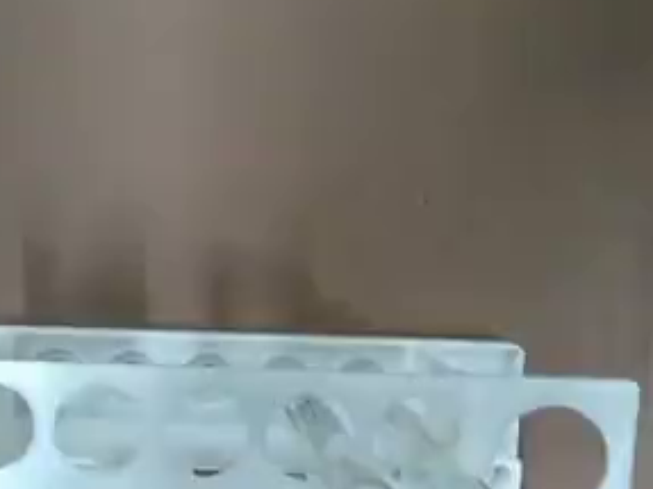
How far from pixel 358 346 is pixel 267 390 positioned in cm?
9.8

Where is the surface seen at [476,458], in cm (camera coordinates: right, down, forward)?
(4.0, 5.7, 23.6)

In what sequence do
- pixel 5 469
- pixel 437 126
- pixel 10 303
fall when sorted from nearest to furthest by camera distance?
1. pixel 5 469
2. pixel 10 303
3. pixel 437 126

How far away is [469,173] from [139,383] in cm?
16.0

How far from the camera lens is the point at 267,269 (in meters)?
0.326

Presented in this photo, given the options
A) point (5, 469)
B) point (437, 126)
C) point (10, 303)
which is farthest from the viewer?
point (437, 126)

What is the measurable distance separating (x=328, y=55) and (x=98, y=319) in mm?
126

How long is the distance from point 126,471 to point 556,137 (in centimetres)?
20.2

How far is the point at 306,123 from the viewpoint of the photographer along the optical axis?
327 millimetres

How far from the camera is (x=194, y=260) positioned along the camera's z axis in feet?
1.057

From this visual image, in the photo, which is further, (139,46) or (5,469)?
(139,46)

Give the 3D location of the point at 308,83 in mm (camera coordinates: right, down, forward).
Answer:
(-7, -57, 327)

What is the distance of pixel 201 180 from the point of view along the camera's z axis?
0.322 meters

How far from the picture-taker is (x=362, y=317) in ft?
1.083

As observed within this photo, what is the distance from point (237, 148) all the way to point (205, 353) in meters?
0.075

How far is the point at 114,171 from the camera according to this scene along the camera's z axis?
318 mm

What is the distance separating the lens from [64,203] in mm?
316

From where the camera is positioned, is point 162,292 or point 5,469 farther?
point 162,292

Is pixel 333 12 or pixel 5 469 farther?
pixel 333 12

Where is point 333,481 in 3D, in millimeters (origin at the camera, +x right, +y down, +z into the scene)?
(2, 62, 229)

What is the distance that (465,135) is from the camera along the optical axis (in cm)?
33.4

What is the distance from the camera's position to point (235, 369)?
0.228 meters

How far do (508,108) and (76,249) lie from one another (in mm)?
164
